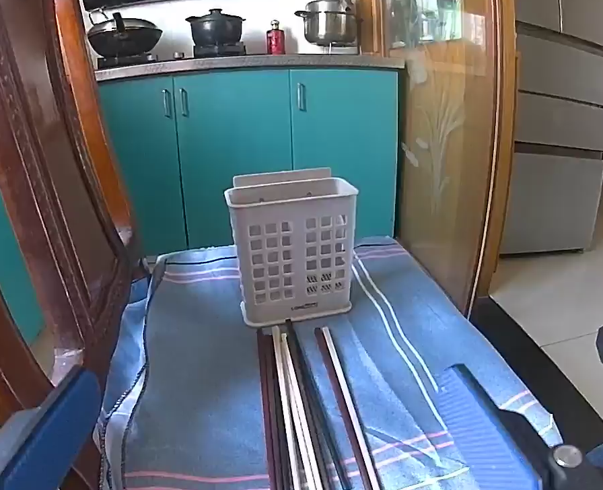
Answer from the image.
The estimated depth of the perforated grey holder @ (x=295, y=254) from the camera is 0.46 metres.
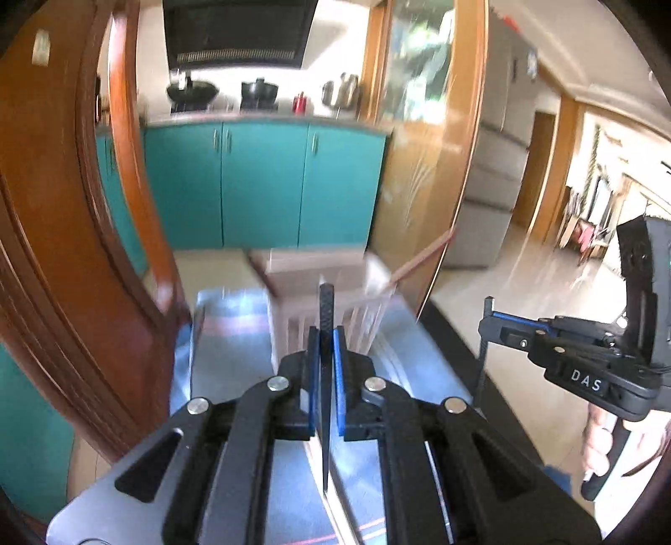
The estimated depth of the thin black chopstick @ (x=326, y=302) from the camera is 0.13 metres.
